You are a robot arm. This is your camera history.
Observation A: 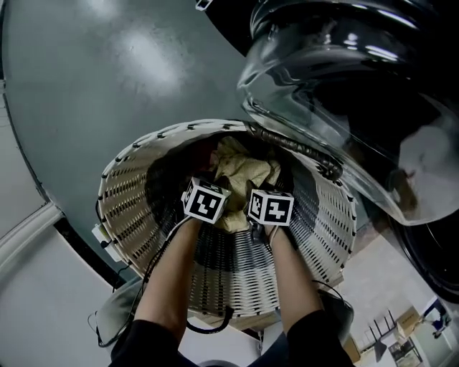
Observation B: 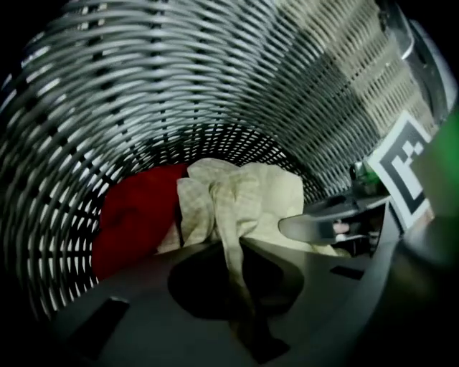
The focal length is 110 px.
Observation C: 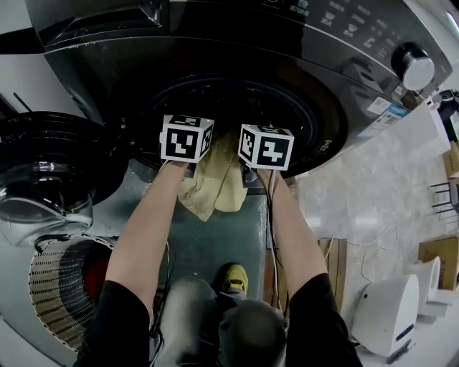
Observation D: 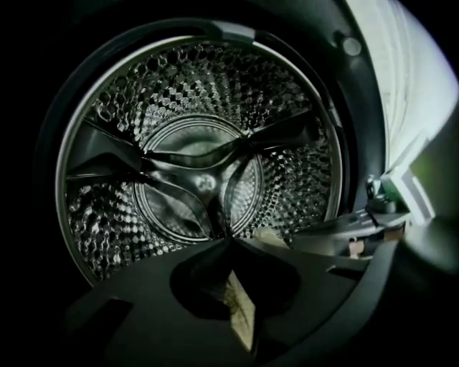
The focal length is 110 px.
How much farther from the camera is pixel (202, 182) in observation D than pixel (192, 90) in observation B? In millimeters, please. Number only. 348
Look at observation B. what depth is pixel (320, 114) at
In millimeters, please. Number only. 114
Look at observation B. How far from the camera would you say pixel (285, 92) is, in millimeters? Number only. 105
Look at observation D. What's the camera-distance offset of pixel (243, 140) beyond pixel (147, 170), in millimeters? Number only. 135
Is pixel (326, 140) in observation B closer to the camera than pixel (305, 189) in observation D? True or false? True
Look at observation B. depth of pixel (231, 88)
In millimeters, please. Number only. 89
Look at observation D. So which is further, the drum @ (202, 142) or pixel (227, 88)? drum @ (202, 142)
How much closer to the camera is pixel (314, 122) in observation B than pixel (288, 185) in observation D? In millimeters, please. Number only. 250
